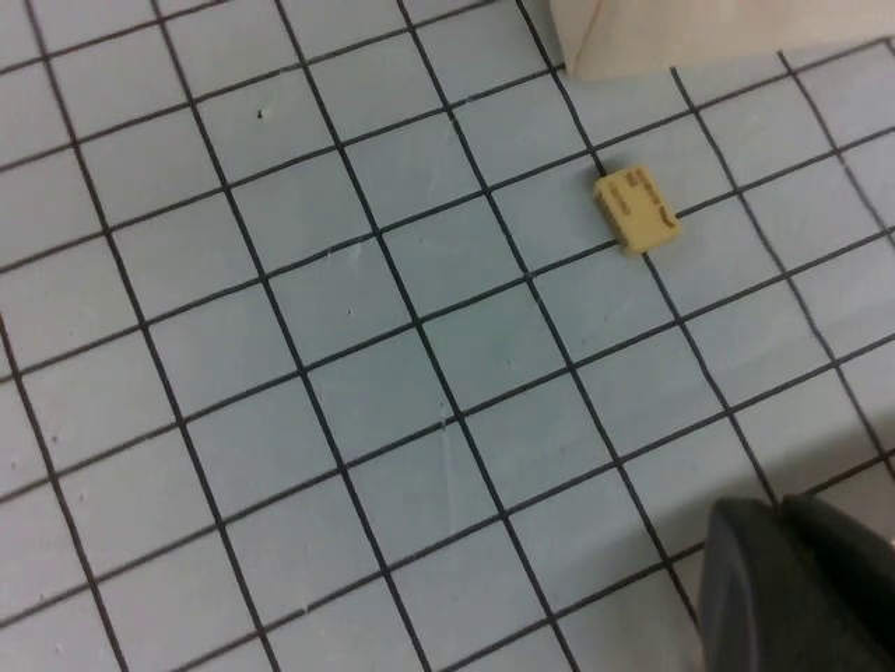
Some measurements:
Question: Please tell me how long the eraser is. Round it. Tell me briefly.
Answer: around 0.04 metres

Question: Width of the eraser greater than 0.05 metres?
Answer: no

Question: What's the depth to the eraser? Round it. Answer in a sentence.
Answer: The eraser sits about 0.36 metres away.

